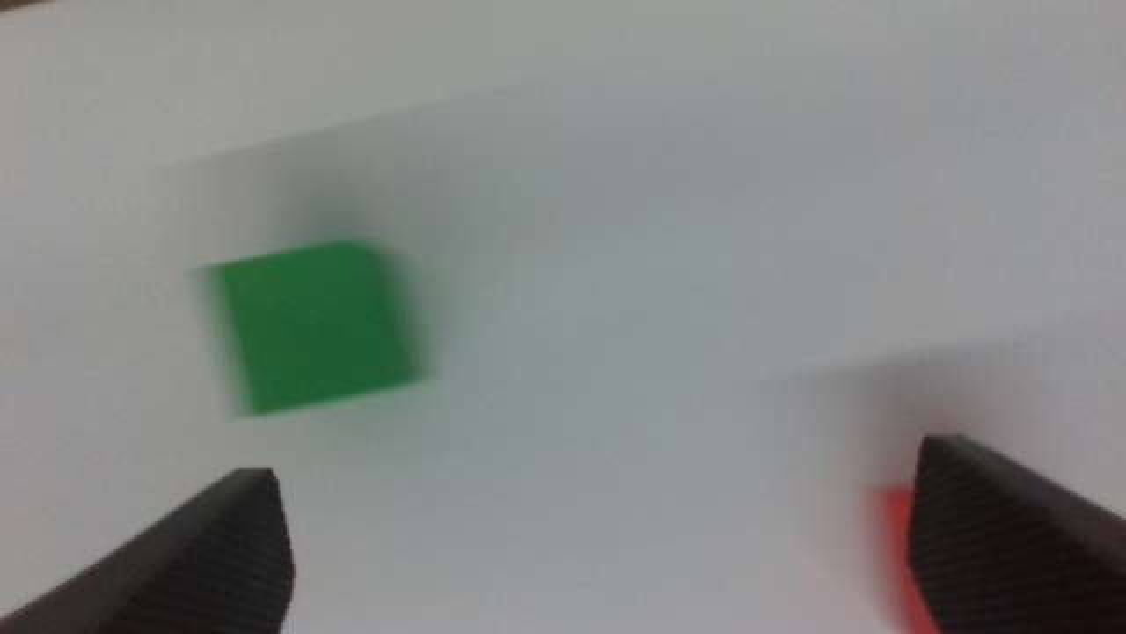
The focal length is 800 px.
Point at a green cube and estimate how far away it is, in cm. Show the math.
Location: (314, 307)
Edge pixels: (299, 249), (331, 399)
Size in the image = sqrt((331 - 299)^2 + (399 - 249)^2) = 153 px
Actual size: about 4.8 cm
Depth = focal length * actual size / size in the image = 800 * 4.8 / 153 = 25.1 cm
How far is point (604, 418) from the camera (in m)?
0.30
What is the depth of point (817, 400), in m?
0.30
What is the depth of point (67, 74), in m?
0.30
